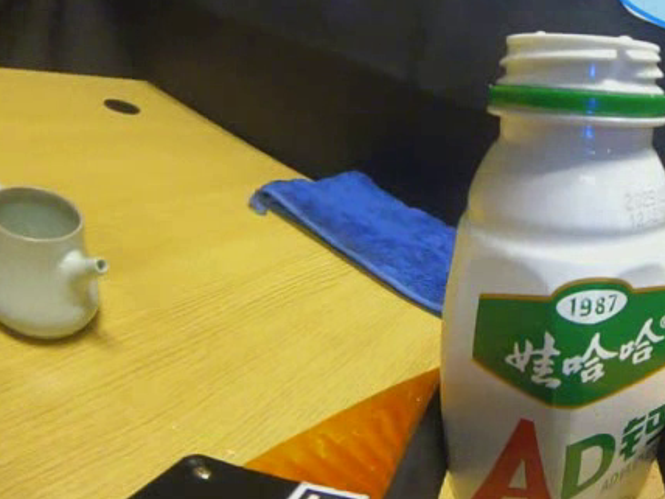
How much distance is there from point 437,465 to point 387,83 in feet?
1.576

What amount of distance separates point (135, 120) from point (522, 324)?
0.665 meters

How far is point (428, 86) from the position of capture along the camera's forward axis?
1.610ft

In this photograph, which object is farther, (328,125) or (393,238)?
(328,125)

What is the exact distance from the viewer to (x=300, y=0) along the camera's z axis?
542 mm

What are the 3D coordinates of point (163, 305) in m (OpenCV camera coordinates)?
(-0.120, 0.046, 0.331)

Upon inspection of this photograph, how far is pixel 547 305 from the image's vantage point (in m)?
0.078

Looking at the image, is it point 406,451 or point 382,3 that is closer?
point 406,451

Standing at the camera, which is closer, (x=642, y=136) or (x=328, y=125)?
(x=642, y=136)

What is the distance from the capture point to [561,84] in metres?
0.073

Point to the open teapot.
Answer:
(30, 260)

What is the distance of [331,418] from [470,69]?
1.464 feet

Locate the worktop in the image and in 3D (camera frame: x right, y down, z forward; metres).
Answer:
(219,336), at (-0.078, 0.065, 0.322)

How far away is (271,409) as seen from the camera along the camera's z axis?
0.896 feet

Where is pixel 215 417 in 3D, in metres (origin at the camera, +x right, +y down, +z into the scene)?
(-0.072, 0.102, 0.254)

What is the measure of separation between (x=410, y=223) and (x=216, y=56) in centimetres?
37.7

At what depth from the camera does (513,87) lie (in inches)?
3.05

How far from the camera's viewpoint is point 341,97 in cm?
55.2

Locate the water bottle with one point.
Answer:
(564, 336)

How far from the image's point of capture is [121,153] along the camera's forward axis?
53.6 cm
